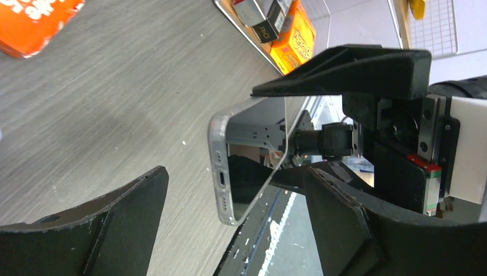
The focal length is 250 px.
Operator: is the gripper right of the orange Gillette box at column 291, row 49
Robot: no
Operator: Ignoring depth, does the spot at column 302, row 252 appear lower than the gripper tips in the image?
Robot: Yes.
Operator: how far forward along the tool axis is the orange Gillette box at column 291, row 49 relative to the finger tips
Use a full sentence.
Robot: In the pointing direction, the distance still to close between the jaws and the orange Gillette box at column 291, row 49 is 39.7 cm.
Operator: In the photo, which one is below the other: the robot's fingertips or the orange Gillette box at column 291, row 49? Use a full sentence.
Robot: The robot's fingertips appear below the orange Gillette box at column 291, row 49 in the photo.
